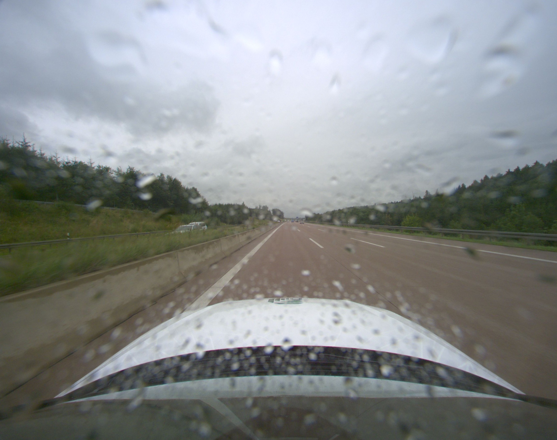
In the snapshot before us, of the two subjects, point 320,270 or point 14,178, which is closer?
point 320,270

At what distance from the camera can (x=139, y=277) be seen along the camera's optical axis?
12.7ft

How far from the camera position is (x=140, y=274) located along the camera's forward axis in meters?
3.89

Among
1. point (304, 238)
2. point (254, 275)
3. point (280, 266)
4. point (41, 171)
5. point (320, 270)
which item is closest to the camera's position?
point (254, 275)

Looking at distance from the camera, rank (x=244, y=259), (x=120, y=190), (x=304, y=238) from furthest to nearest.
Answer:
(x=120, y=190), (x=304, y=238), (x=244, y=259)

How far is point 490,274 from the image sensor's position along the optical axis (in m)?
5.74

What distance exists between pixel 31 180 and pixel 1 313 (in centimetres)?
4987

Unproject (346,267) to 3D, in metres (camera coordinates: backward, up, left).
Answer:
(-6.67, -1.55, -2.04)

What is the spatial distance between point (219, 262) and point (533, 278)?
914cm

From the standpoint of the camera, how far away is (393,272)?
592 cm

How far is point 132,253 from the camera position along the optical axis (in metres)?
3.92

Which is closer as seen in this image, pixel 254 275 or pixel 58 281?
pixel 58 281

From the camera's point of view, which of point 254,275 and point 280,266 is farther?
point 280,266

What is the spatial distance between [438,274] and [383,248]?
5509mm

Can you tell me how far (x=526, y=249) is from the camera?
10.0 m

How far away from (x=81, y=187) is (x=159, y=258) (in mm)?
52692

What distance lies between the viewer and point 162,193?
6255cm

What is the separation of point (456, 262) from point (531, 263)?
2.28 metres

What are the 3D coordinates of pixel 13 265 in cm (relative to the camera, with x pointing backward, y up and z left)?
(-319, -70, 411)

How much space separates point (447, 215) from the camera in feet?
206

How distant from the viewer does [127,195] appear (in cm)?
5349

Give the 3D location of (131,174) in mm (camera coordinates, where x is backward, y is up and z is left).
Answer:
(-54441, 11426, 39442)

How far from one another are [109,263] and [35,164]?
50806 mm
